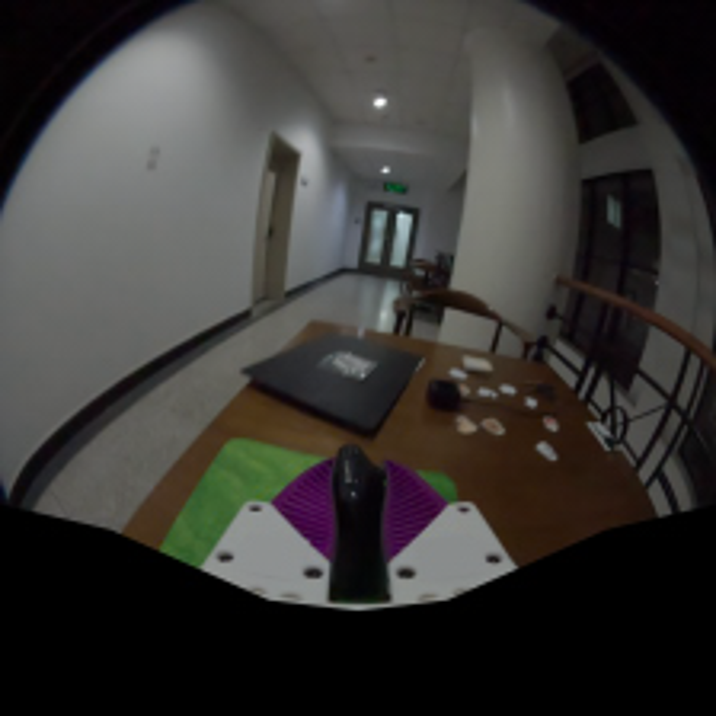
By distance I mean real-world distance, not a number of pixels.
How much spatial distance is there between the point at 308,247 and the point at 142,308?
317.4 centimetres

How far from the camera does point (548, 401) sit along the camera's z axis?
0.49 meters

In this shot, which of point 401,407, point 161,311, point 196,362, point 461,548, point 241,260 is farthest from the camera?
point 241,260

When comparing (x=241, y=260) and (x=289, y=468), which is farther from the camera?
(x=241, y=260)

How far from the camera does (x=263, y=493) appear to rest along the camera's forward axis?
234 mm

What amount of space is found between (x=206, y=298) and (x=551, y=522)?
2410 millimetres

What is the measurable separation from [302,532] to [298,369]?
0.38 meters

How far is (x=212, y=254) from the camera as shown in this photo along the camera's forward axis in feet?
6.30

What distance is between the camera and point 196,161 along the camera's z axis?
129.1 cm

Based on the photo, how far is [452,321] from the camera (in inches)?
71.36

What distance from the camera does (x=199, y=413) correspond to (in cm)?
133.1

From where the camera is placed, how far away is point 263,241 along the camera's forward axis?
305.7 cm

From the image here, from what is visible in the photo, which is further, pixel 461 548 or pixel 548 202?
pixel 548 202

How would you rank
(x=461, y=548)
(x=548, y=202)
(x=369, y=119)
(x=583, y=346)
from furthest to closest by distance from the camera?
(x=583, y=346), (x=369, y=119), (x=548, y=202), (x=461, y=548)

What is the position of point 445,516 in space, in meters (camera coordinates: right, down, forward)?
(0.033, 0.060, 0.090)

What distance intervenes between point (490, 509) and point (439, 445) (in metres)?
0.12

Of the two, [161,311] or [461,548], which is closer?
[461,548]

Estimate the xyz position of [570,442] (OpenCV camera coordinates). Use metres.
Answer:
(0.364, 0.147, 0.357)

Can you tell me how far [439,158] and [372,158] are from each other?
125.7 centimetres

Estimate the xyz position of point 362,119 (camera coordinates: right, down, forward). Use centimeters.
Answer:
(6.4, -358.9, 306.1)

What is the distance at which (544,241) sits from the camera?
1.17 m

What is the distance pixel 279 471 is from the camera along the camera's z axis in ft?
0.87

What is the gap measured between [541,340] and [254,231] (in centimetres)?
261.3
